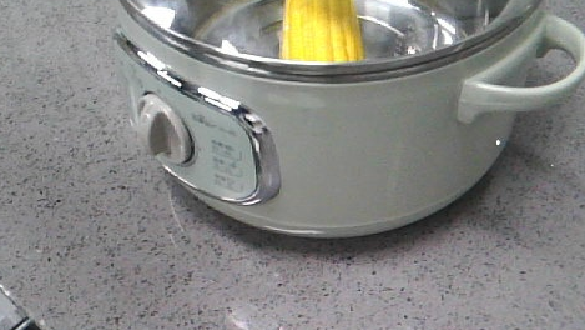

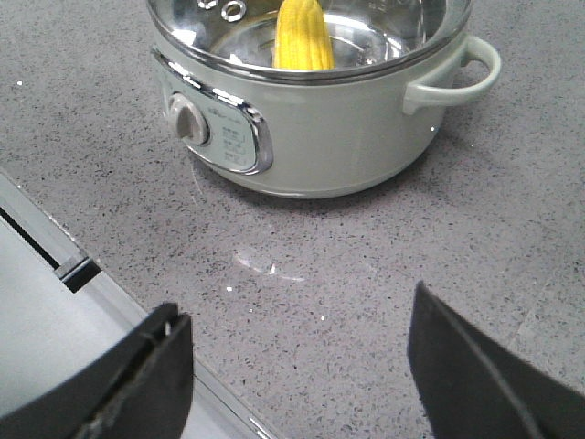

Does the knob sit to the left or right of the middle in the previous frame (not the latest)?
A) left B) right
A
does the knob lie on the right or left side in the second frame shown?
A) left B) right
A
